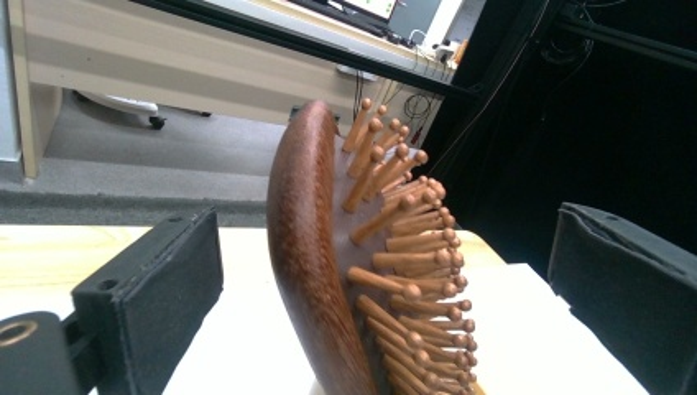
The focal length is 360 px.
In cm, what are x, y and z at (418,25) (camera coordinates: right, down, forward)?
(36.8, -92.1, 190.3)

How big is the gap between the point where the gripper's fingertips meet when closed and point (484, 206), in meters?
1.510

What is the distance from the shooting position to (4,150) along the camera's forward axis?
1.055 metres

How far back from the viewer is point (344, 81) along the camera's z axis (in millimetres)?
1384

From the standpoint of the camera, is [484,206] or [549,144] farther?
[484,206]

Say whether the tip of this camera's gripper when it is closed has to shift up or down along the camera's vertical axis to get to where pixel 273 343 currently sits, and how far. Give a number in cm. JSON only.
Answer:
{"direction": "down", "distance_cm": 10.2}

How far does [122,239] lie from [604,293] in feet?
1.146

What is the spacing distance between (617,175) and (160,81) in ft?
4.827

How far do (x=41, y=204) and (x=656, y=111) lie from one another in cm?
182.0

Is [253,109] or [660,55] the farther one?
[253,109]

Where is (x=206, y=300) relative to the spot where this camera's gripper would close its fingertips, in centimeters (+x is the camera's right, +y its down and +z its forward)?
(-4.4, 1.7, -2.9)

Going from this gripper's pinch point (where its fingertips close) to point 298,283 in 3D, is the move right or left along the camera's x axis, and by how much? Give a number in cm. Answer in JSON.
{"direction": "left", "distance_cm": 1.8}

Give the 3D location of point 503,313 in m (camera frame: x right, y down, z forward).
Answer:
(0.176, 0.132, 0.405)

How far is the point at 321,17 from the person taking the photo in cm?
124.7

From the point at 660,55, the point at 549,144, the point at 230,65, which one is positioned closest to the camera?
the point at 660,55

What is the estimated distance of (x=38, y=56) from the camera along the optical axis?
0.987m

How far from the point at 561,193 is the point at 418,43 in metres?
0.893

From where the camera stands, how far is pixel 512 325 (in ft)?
1.286

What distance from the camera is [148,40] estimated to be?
106.1 centimetres

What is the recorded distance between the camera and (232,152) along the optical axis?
1.732 m

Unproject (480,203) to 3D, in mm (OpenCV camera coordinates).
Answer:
(561, 23, 1522)

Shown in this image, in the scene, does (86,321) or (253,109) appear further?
(253,109)

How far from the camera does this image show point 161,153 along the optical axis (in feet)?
4.953

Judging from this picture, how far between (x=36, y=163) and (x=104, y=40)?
468mm

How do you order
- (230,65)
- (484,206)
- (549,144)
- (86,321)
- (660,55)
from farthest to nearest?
(484,206) > (549,144) > (230,65) > (660,55) > (86,321)

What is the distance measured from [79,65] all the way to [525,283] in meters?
1.271

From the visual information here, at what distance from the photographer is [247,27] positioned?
84.6cm
